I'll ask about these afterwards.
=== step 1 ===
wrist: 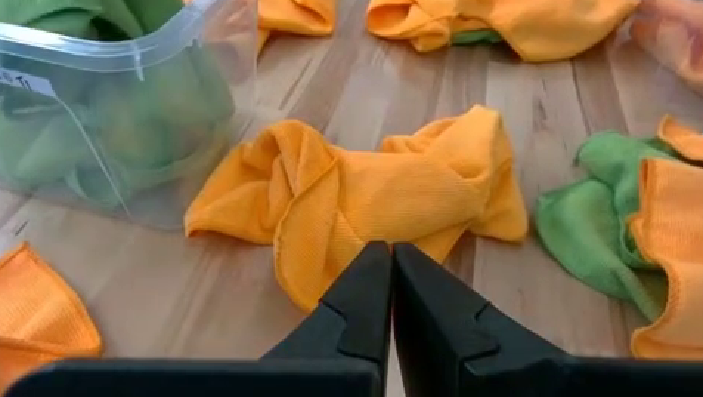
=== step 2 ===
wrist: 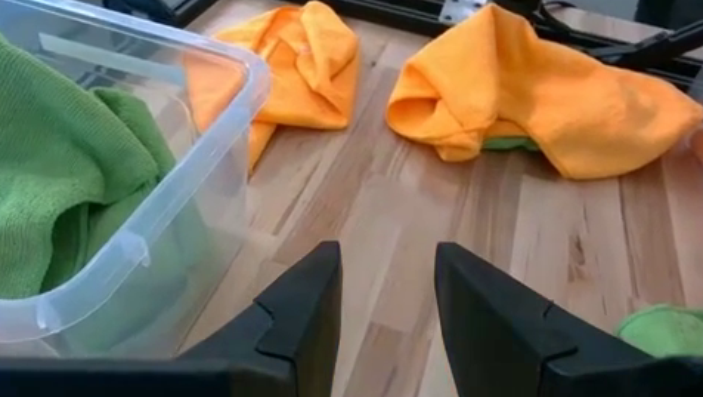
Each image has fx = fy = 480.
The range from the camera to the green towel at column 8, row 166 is twenty-seven centimetres.
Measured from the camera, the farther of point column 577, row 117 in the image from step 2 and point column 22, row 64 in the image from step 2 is point column 577, row 117 in the image from step 2.
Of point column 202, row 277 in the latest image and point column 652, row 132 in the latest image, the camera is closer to point column 202, row 277 in the latest image.
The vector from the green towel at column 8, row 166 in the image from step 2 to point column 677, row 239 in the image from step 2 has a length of forty-nine centimetres.
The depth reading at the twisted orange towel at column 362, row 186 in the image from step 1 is thirty-two centimetres.
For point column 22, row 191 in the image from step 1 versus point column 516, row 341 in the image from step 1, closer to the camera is point column 516, row 341 in the image from step 1.
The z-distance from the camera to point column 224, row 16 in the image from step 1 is twenty-nine centimetres.
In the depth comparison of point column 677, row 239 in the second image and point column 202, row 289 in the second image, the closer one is point column 202, row 289 in the second image.
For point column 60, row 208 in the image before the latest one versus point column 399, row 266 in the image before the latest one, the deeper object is point column 60, row 208 in the image before the latest one.
